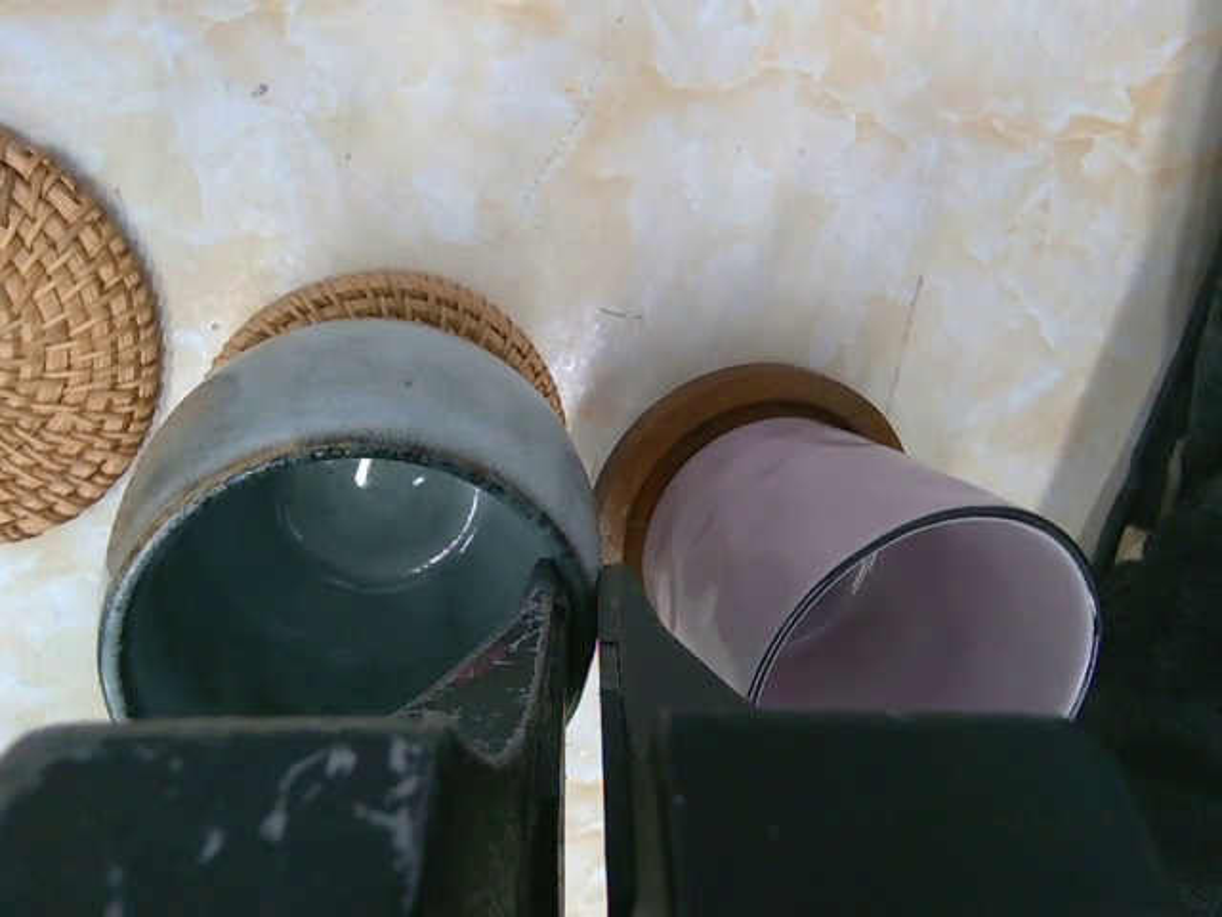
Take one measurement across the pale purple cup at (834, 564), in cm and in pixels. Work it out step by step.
Real size ≈ 11.0 cm
Edge pixels: (644, 561), (1086, 570)
Size in pixels = √((1086 − 644)² + (570 − 561)²) = 442 px
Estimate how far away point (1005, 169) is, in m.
0.228
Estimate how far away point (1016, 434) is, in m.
0.263
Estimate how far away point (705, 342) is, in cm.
22.2
